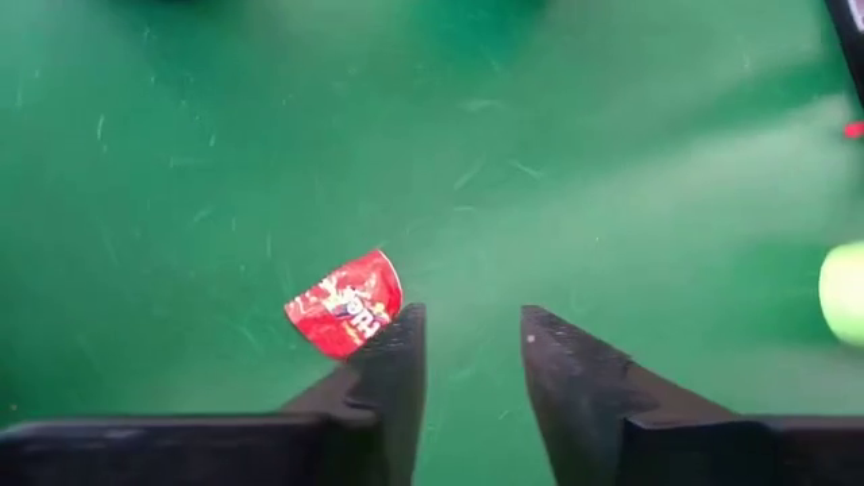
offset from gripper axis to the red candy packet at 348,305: Left: 6.9 centimetres, down: 8.1 centimetres
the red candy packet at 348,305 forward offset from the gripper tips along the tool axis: 16.5 centimetres
